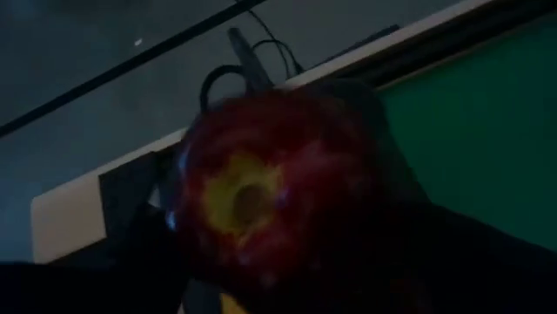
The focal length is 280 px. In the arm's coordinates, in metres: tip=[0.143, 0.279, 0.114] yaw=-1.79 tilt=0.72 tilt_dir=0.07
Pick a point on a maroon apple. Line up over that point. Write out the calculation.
Maroon apple: at (261, 183)
Going straight down, the gripper lands at: (306, 209)
Error right in the image: about -0.007 m
Error up in the image: about 0.002 m
Image right, in the arm's axes = (cos(yaw), sin(yaw)) = (cos(-1.79), sin(-1.79)) = (-0.217, -0.976)
Image up, in the arm's axes = (-sin(yaw), cos(yaw)) = (0.976, -0.217)
Move = error right * image right + error up * image up = -0.007 * (-0.217, -0.976) + 0.002 * (0.976, -0.217) = (0.003, 0.006) m
Goal = tip + move = (0.143, 0.279) + (0.003, 0.006) = (0.146, 0.285) m
Length of the move = sqrt(0.003^2 + 0.006^2) = 0.007 m
Lined up before moving (within 0.02 m)? 0.007 < 0.02, so yes
